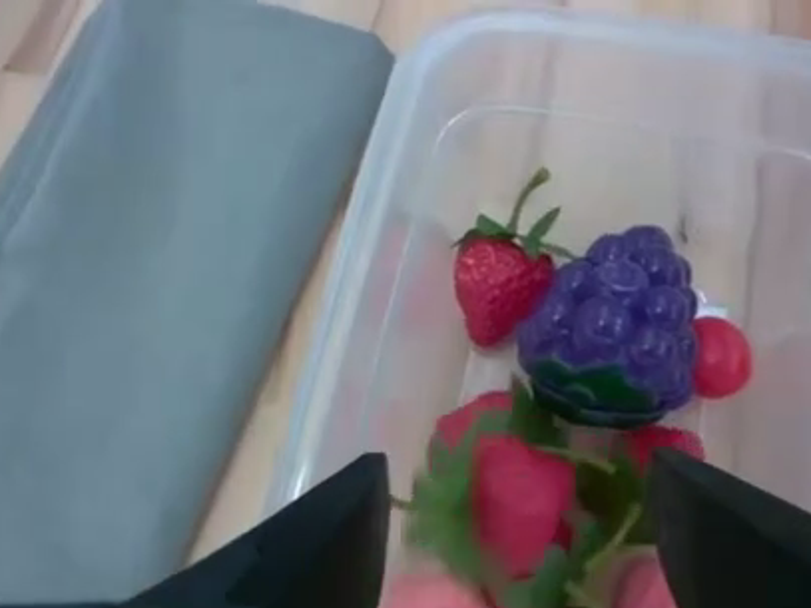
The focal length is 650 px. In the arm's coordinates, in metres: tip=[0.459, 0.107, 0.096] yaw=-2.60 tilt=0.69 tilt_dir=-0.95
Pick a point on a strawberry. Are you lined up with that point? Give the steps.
Strawberry: at (521, 497)
Spot straight below the gripper: (511, 509)
Error right in the image ~ 0.002 m
Error up in the image ~ 0.002 m
Image right, in the arm's axes = (cos(yaw), sin(yaw)) = (cos(-2.60), sin(-2.60)) = (-0.857, -0.516)
Image up, in the arm's axes = (-sin(yaw), cos(yaw)) = (0.516, -0.857)
Move = error right * image right + error up * image up = 0.002 * (-0.857, -0.516) + 0.002 * (0.516, -0.857) = (-0.001, -0.003) m
New position = tip + move = (0.459, 0.107) + (-0.001, -0.003) = (0.458, 0.104) m
Distance to move = sqrt((-0.001)**2 + (-0.003)**2) = 0.003 m
Lined up (within 0.02 m)? 0.003 < 0.02, so yes
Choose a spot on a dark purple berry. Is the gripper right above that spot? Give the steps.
Dark purple berry: at (612, 325)
Spot straight below the gripper: (511, 509)
Error right in the image ~ 0.027 m
Error up in the image ~ 0.045 m
Image right, in the arm's axes = (cos(yaw), sin(yaw)) = (cos(-2.60), sin(-2.60)) = (-0.857, -0.516)
Image up, in the arm's axes = (-sin(yaw), cos(yaw)) = (0.516, -0.857)
Move = error right * image right + error up * image up = 0.027 * (-0.857, -0.516) + 0.045 * (0.516, -0.857) = (0.000, -0.052) m
New position = tip + move = (0.459, 0.107) + (0.000, -0.052) = (0.459, 0.055) m
Distance to move = sqrt(0.000**2 + (-0.052)**2) = 0.052 m
Lined up (within 0.02 m)? 0.052 >= 0.02, so no
